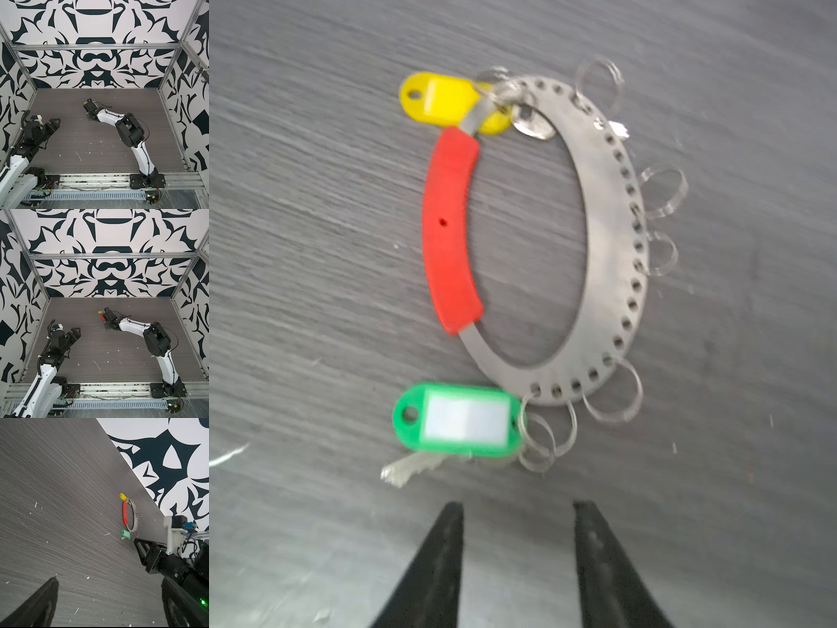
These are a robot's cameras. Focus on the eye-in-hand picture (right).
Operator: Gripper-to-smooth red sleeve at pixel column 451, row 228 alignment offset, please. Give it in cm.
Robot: 2.6 cm left, 5.4 cm up
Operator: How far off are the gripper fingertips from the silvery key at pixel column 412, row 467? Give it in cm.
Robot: 5.1 cm
